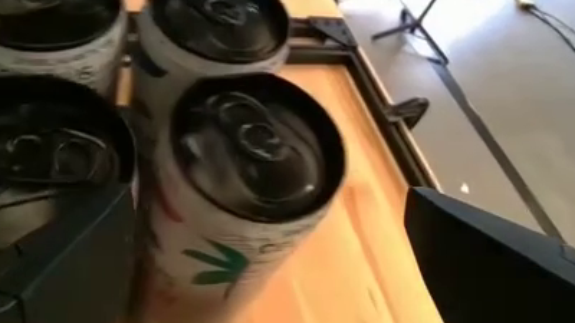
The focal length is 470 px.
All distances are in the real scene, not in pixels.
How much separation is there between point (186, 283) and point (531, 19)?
331.8cm

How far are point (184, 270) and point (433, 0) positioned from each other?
263.6 cm

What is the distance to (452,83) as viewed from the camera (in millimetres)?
2301

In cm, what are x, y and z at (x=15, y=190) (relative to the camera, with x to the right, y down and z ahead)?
(-6.4, 0.7, 10.5)

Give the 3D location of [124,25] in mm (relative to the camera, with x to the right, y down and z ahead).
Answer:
(-55, -46, 150)

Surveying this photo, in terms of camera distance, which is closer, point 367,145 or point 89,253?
point 89,253

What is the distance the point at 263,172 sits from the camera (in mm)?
133

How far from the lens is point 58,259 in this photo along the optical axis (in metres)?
0.07

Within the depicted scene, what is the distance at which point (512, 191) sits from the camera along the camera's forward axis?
1988mm

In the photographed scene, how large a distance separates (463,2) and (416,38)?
639mm

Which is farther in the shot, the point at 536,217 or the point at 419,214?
the point at 536,217

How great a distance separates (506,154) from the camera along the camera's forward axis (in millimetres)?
2114

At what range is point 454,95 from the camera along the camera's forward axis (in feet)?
7.39

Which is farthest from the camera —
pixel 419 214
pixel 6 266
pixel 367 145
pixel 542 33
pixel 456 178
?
pixel 542 33

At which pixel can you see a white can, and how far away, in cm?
[250, 188], 12.9 cm

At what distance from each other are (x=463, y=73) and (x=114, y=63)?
8.036ft

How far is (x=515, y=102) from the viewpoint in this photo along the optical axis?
238.4cm

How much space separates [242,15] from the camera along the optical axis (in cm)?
16.8
